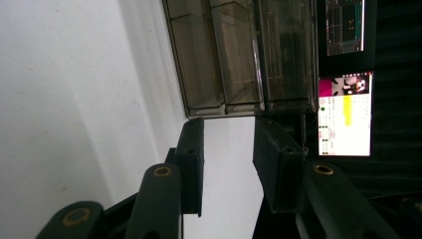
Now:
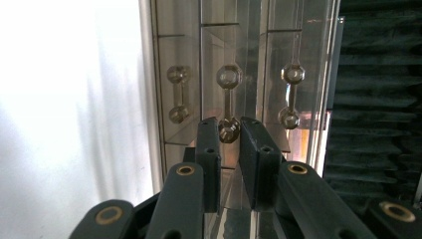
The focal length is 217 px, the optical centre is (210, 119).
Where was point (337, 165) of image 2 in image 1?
[389, 133]
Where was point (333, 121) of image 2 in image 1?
[378, 84]
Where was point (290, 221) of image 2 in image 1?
on the gripper
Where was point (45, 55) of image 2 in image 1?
out of view
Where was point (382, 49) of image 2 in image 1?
out of view
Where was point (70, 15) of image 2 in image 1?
out of view
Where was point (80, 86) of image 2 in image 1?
out of view
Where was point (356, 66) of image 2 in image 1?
[401, 16]
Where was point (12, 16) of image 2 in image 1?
out of view
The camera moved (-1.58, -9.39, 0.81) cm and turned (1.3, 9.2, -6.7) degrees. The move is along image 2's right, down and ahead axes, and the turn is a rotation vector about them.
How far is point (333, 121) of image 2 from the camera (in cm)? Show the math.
Match in image 1: (378, 84)
Lens distortion: small
Corrected for the turn = (378, 84) rotated by (-1.3, -9.2, 6.7) degrees = (330, 108)
Shift in y = 108 - 121 = -13 px
Pixels from centre = 108 - 119 = -11 px
Depth = (focal length × move down - pixels from centre × move ahead) / shift = (217 × (-9.39) - (-11) × 0.81) / (-13) = (-2037.63 - (-8.91)) / (-13) = -2028.72 / (-13) = 156.1 cm
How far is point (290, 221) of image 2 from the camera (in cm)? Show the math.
Match in image 1: it moves with the camera, so can't triangulate
Estimated depth ≈ 6.9 cm
